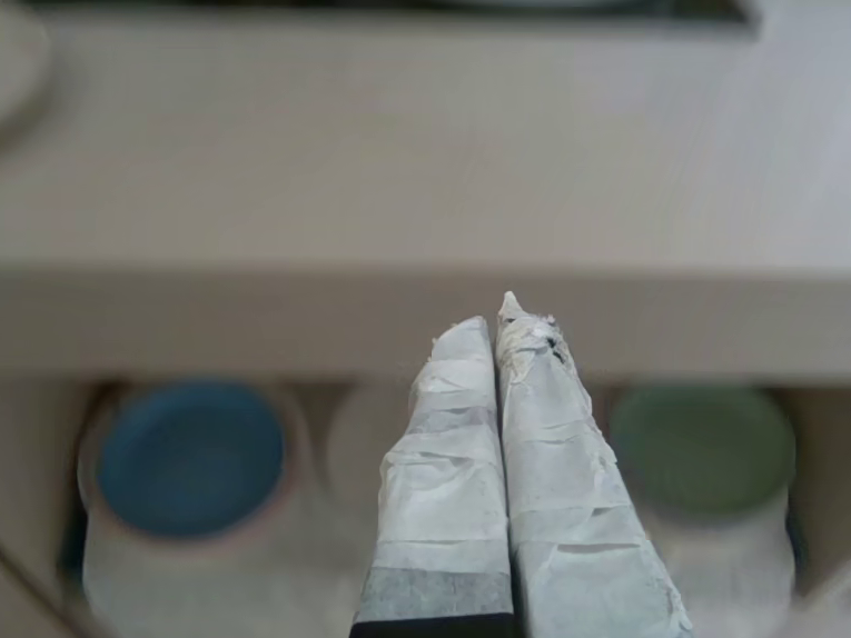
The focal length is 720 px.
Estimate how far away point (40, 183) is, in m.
0.39
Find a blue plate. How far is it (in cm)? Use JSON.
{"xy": [187, 459], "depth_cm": 77.1}
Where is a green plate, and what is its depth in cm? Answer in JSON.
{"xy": [703, 448], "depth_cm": 79.7}
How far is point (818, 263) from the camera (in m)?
0.38
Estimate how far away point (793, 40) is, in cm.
53.7
